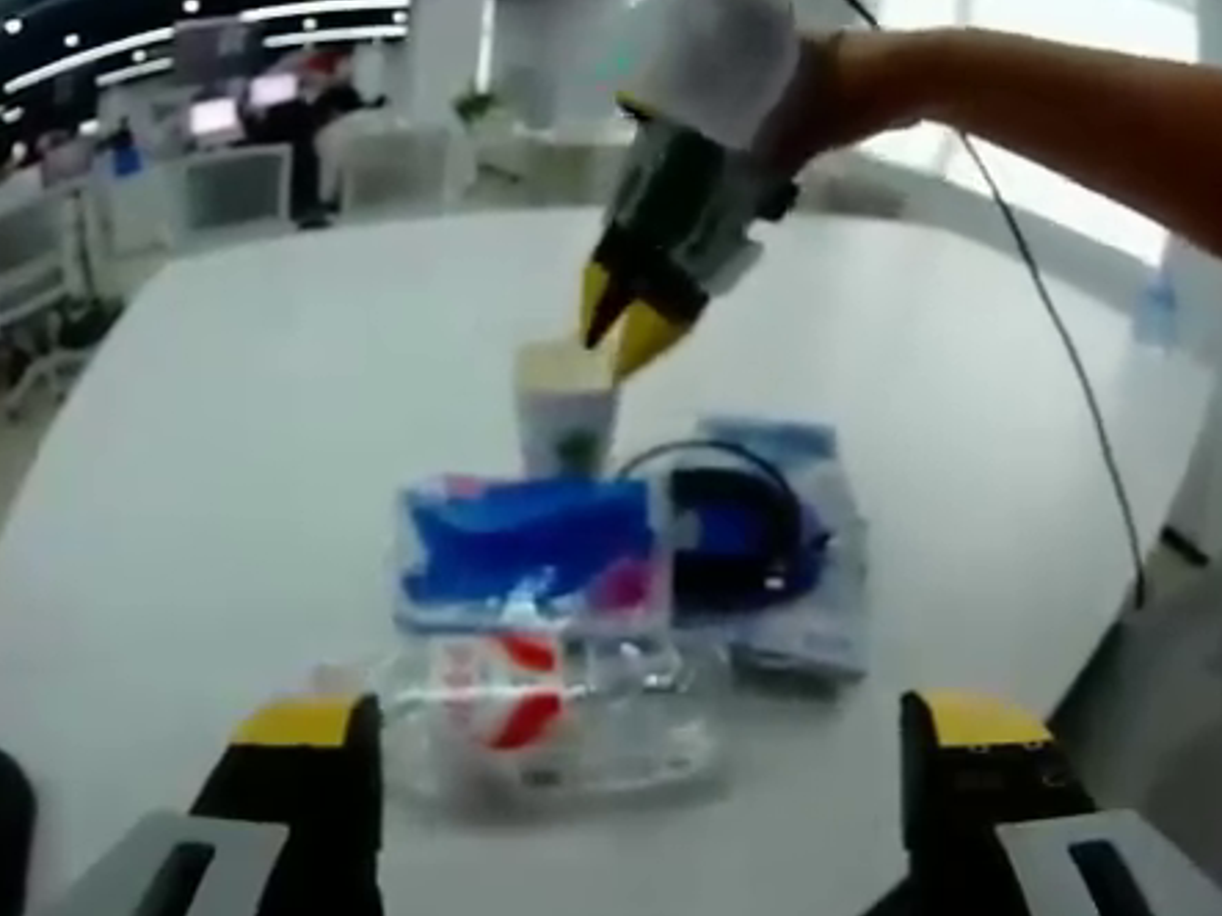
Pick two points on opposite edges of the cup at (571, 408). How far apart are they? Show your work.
Physical size ~ 5.6 cm
Endpoints: (517, 408), (616, 408)
Apparent size = 616 - 517 = 99 px
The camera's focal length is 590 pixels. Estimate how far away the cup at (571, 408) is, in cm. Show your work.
Depth = focal length * physical size / apparent size = 590 * 5.6 / 99 = 33.4 cm
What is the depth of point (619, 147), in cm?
301.1
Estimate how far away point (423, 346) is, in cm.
52.4
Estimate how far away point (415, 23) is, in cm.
412.2
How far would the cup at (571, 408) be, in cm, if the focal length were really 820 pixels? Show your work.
Depth = focal length * physical size / apparent size = 820 * 5.6 / 99 = 46.4 cm
